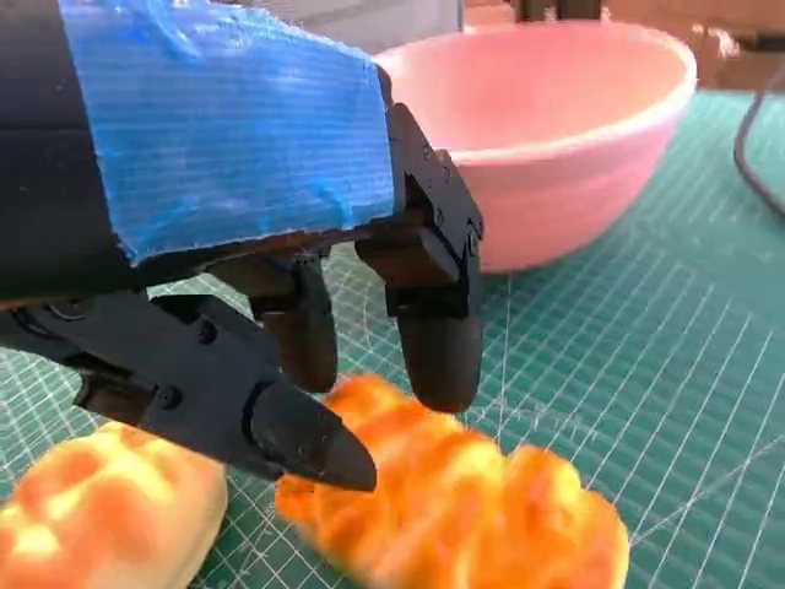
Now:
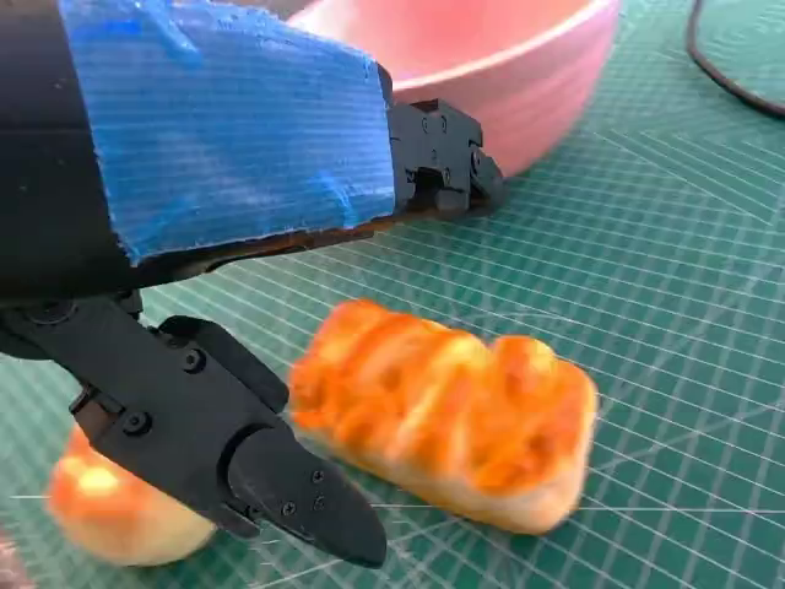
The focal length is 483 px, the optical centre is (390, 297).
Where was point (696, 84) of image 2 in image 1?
[741, 197]
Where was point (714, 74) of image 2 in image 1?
[762, 188]
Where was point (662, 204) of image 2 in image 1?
[704, 317]
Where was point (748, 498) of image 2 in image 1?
out of view
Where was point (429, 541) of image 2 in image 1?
out of view
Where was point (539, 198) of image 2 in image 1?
[570, 291]
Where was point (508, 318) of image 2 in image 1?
[526, 417]
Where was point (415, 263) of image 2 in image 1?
hidden
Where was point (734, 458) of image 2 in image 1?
out of view
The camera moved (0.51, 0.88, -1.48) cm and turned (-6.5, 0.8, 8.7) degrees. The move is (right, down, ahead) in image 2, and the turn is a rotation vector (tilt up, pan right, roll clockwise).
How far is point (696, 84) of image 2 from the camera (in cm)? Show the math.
In image 1: (741, 197)
Lens distortion: small
Corrected for the turn = (741, 197) rotated by (6.5, -0.8, -8.7) degrees = (720, 86)
Shift in x = 720 - 696 = 24 px
Pixels from centre = 720 - 390 = 330 px
Depth = (focal length * move right - pixels from centre * move ahead) / shift = (483 * 0.51 - 330 * (-1.48)) / 24 = (246.33 - (-488.4)) / 24 = 734.73 / 24 = 30.6 cm
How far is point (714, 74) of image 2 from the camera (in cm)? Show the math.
In image 1: (762, 188)
Lens distortion: small
Corrected for the turn = (762, 188) rotated by (6.5, -0.8, -8.7) degrees = (740, 73)
Shift in x = 740 - 714 = 26 px
Pixels from centre = 740 - 390 = 350 px
Depth = (focal length * move right - pixels from centre * move ahead) / shift = (483 * 0.51 - 350 * (-1.48)) / 26 = (246.33 - (-518)) / 26 = 764.33 / 26 = 29.4 cm
